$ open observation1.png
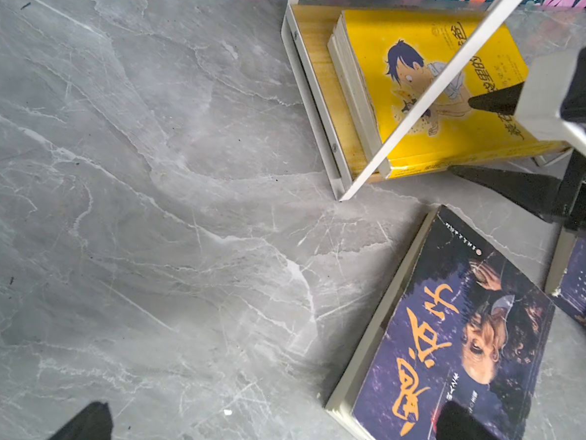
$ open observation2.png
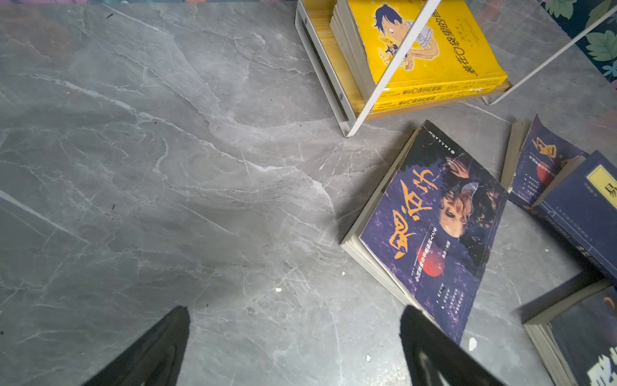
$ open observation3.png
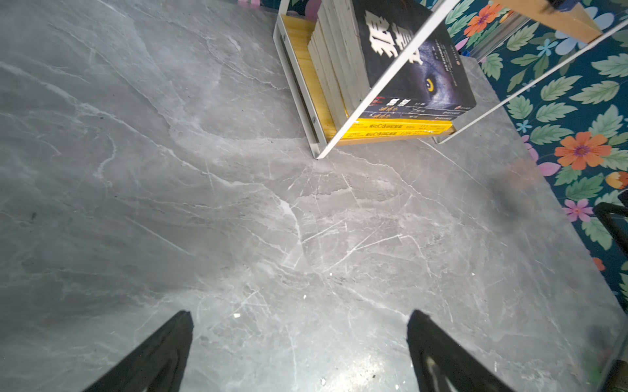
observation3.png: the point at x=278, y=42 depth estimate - 0.33 metres
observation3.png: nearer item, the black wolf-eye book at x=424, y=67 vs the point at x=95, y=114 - The point at x=95, y=114
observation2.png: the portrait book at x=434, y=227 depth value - 0.24 metres
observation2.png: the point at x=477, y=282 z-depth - 0.24 metres
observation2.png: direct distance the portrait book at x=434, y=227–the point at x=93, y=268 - 0.34 metres
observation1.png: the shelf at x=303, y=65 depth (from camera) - 0.35 metres
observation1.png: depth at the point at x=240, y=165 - 0.31 metres
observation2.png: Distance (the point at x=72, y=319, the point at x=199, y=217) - 0.12 metres
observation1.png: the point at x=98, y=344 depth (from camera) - 0.23 metres
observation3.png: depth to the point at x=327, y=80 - 0.28 metres
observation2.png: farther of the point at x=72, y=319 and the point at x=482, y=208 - The point at x=482, y=208
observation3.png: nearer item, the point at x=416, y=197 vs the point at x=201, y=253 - The point at x=201, y=253
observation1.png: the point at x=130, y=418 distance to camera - 0.21 metres
